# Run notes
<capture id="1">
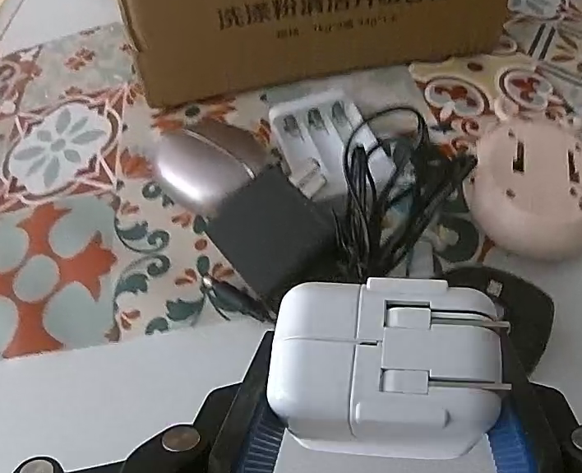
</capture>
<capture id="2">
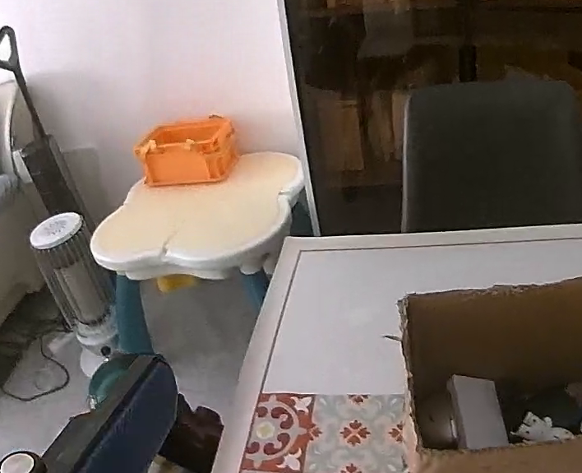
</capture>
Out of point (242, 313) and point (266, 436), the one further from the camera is point (242, 313).
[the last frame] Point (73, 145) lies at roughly 186 cm from the camera.
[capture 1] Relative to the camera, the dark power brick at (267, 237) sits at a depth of 20 cm.
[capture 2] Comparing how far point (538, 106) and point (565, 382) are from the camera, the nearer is point (565, 382).
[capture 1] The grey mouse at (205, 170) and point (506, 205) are 13 cm apart.
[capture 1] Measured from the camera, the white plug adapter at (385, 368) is 9 cm away.
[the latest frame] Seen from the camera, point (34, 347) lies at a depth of 179 cm.
